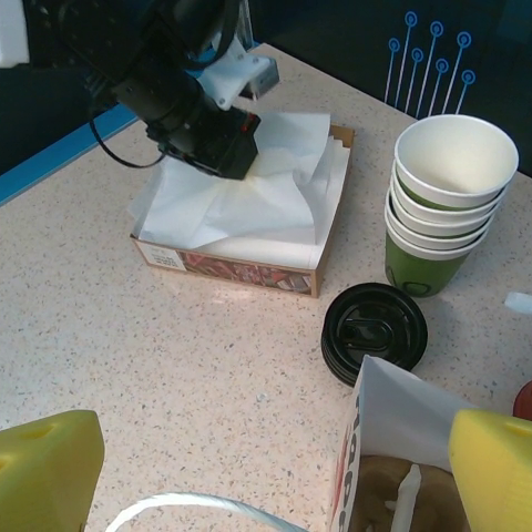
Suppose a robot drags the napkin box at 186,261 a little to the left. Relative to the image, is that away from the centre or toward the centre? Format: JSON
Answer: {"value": "away from the centre"}
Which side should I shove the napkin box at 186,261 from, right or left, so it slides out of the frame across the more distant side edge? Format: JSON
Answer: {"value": "left"}
